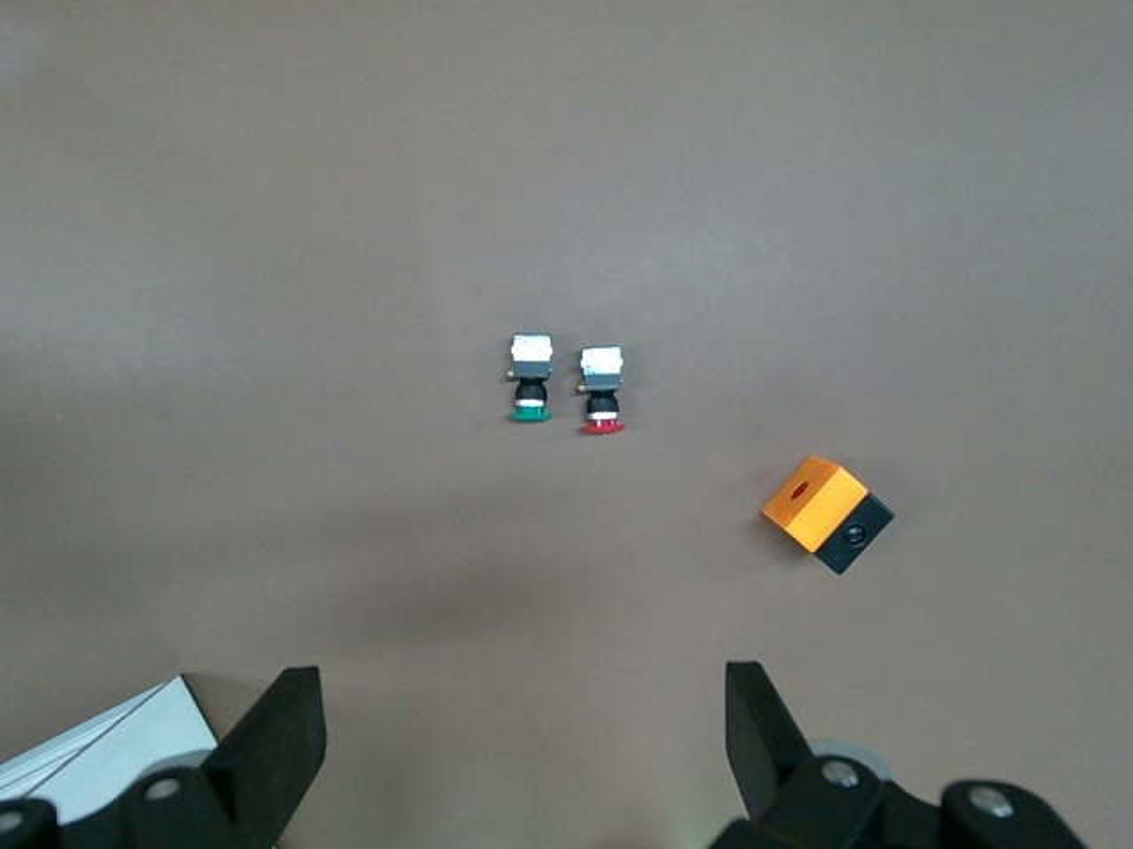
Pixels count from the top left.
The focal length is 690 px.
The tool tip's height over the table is 49cm.
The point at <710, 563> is 0cm above the table.
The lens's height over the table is 64cm.
